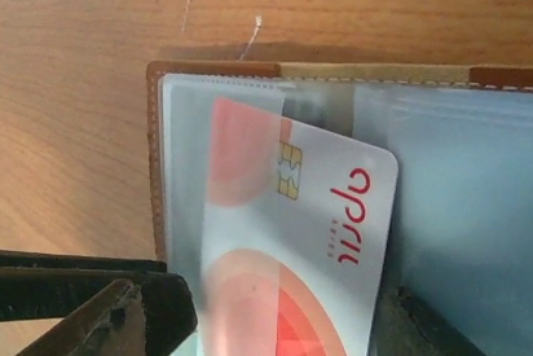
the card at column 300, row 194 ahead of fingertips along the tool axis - 0.017 meters
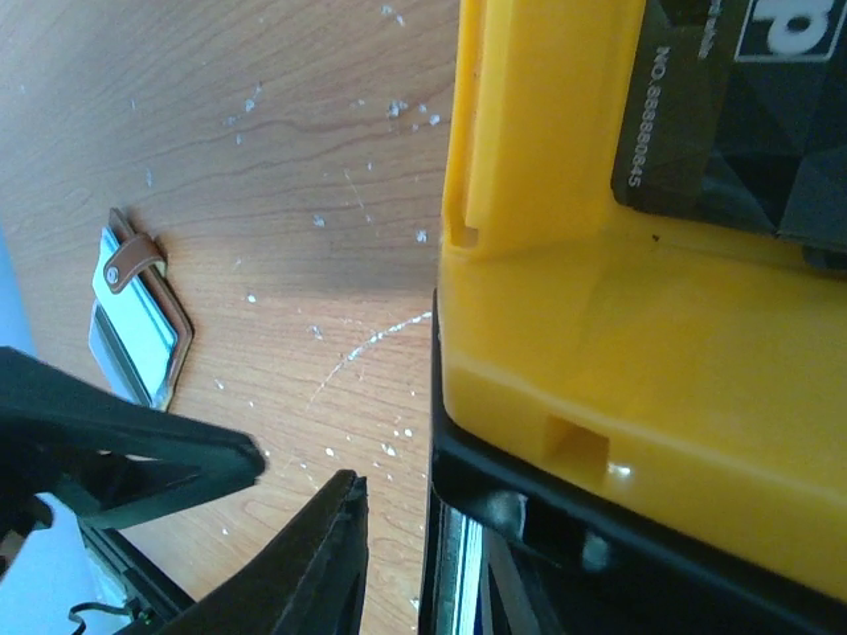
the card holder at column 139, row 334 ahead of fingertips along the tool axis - 0.208 meters
